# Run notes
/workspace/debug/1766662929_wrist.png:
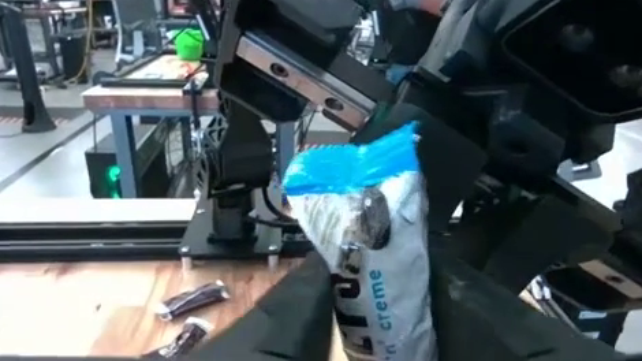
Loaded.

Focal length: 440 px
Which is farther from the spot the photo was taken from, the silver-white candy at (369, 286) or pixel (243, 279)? Pixel (243, 279).
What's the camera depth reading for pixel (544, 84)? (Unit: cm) About 12.9 cm.
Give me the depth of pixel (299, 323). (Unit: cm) I'd say 6.8 cm.
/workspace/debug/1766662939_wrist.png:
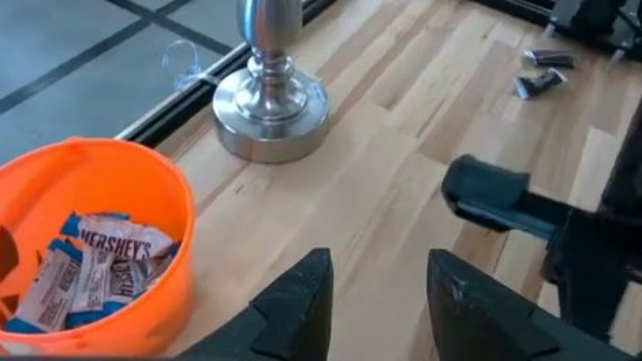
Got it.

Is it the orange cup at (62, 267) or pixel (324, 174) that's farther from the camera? Pixel (324, 174) is farther.
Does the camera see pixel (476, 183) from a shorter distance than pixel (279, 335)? no
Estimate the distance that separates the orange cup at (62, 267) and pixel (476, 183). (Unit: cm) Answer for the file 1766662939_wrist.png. The distance is about 30.3 cm.
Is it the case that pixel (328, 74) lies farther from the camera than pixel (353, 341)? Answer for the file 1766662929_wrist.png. yes
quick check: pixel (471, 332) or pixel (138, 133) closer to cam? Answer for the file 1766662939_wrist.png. The closer one is pixel (471, 332).
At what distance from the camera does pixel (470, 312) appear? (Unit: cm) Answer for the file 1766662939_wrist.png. I'd say 7.6 cm.
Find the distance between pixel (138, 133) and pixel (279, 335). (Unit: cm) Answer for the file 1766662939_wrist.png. About 45.5 cm.
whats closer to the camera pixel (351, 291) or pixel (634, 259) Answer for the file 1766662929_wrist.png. It looks like pixel (351, 291) is nearer.
